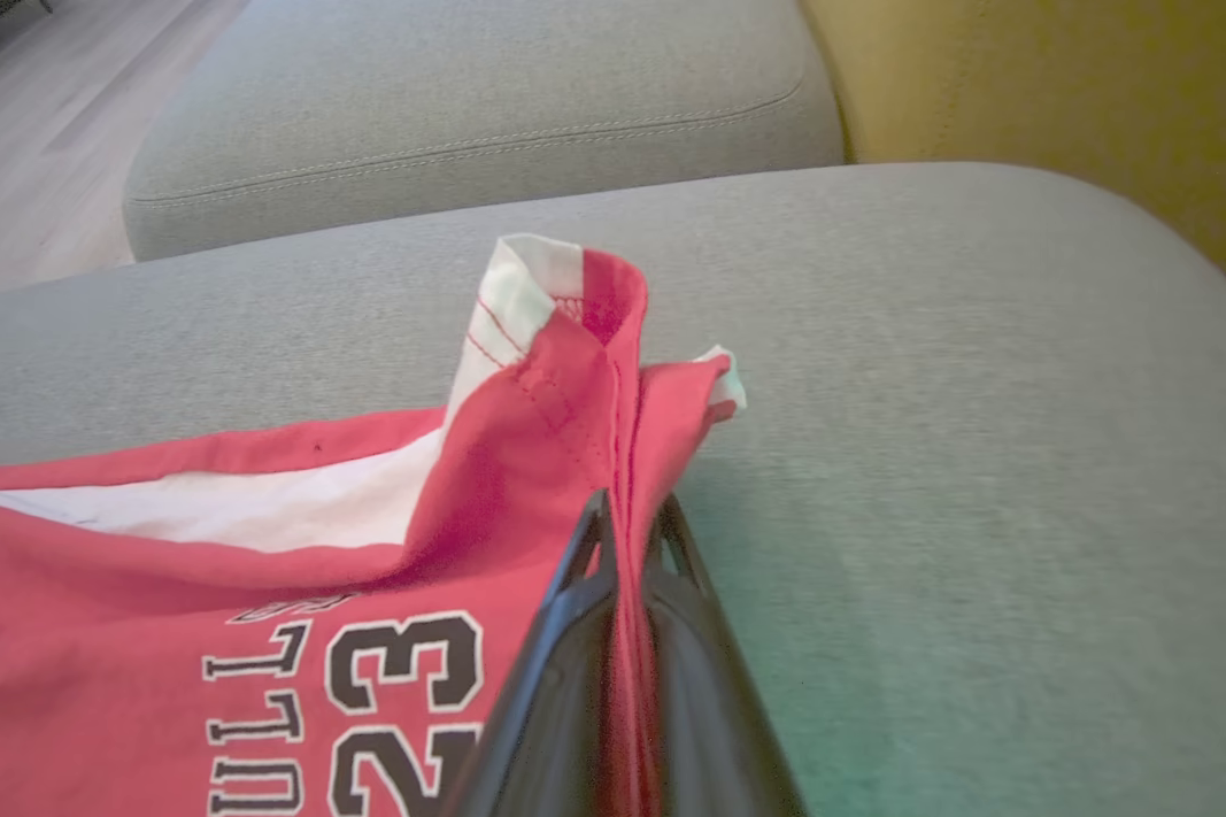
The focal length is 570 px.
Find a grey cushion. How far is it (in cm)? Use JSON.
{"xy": [360, 110], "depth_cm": 39.6}
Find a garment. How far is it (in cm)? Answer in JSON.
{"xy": [211, 616], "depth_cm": 15.4}
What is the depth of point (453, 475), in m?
0.157
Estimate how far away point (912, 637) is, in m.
0.140
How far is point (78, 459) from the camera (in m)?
0.196
